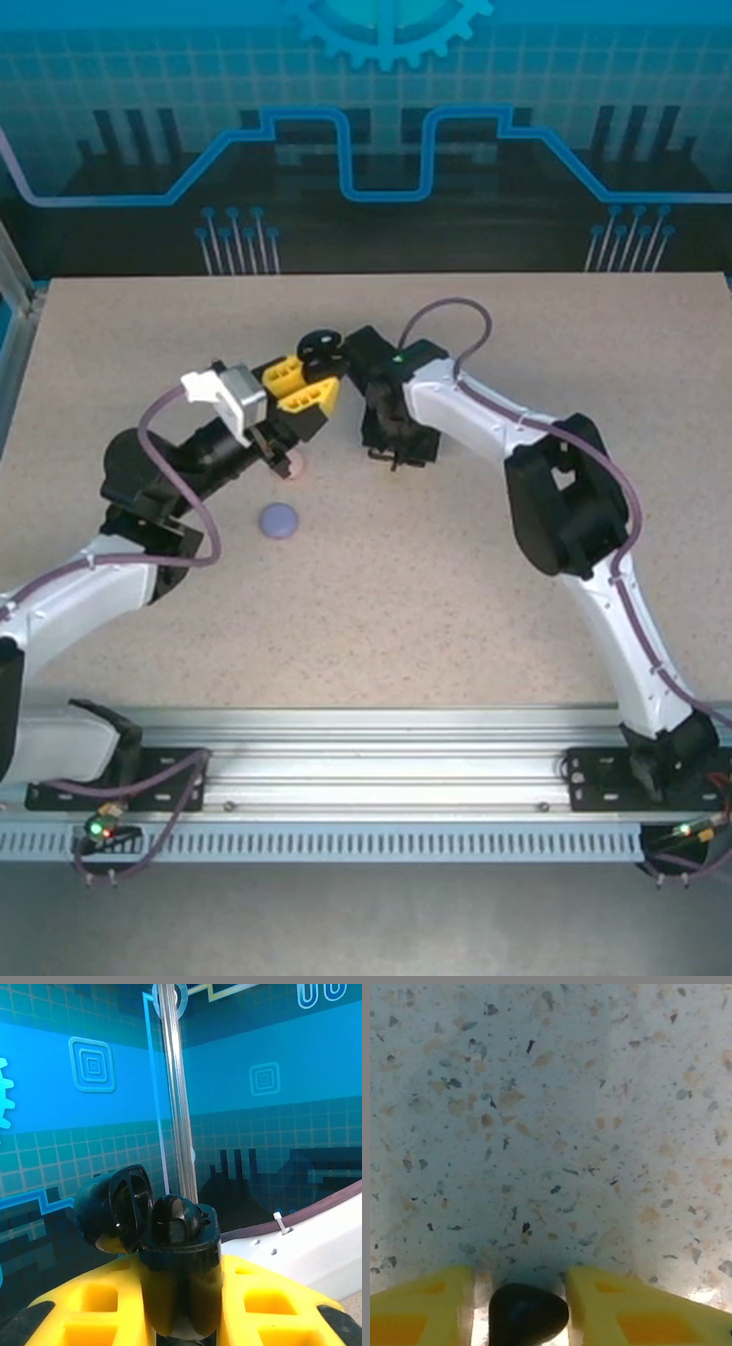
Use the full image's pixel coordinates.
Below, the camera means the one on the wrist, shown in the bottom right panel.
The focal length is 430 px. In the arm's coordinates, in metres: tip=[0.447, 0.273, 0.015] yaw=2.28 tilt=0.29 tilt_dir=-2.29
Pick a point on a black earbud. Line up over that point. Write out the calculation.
Black earbud: at (522, 1320)
Spot straight below the gripper: (519, 1286)
Error right in the picture ≈ 0.001 m
Error up in the picture ≈ -0.003 m
Picture right, in the arm's axes = (cos(yaw), sin(yaw)) = (cos(2.28), sin(2.28)) = (-0.651, 0.759)
Picture up, in the arm's axes = (-sin(yaw), cos(yaw)) = (-0.759, -0.651)
Move = error right × picture right + error up × picture up = 0.001 × (-0.651, 0.759) + (-0.003) × (-0.759, -0.651) = (0.002, 0.003) m
New position = tip + move = (0.447, 0.273) + (0.002, 0.003) = (0.449, 0.276) m
Distance to move = √(0.002² + 0.003²) = 0.004 m
Lined up to begin with (within 0.02 m)? 0.004 < 0.02, so yes
